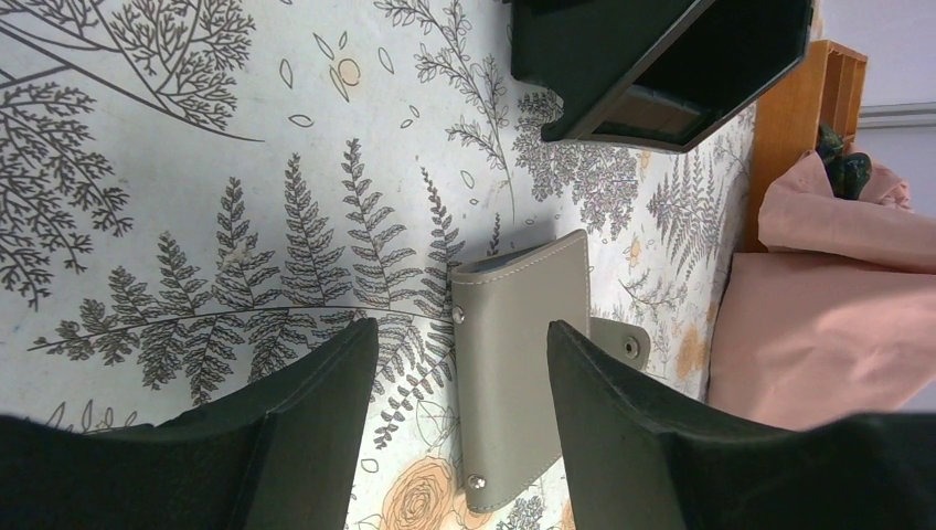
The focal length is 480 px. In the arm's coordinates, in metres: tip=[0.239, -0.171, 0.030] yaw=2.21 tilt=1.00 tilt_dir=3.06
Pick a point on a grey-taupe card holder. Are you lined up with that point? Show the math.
Grey-taupe card holder: at (521, 289)
Where the gripper would land if it went straight down: (408, 312)
Offset right in the picture ≈ 0.039 m
Offset up in the picture ≈ 0.004 m
Picture right, in the arm's axes = (cos(yaw), sin(yaw)) = (cos(2.21), sin(2.21)) = (-0.597, 0.803)
Picture up, in the arm's axes = (-sin(yaw), cos(yaw)) = (-0.803, -0.597)
Move = offset right × picture right + offset up × picture up = 0.039 × (-0.597, 0.803) + 0.004 × (-0.803, -0.597) = (-0.026, 0.029) m
Goal = tip + move = (0.239, -0.171) + (-0.026, 0.029) = (0.213, -0.142) m
Distance to move = √((-0.026)² + 0.029²) = 0.039 m
Lined up (within 0.02 m)? 0.039 ≥ 0.02, so no
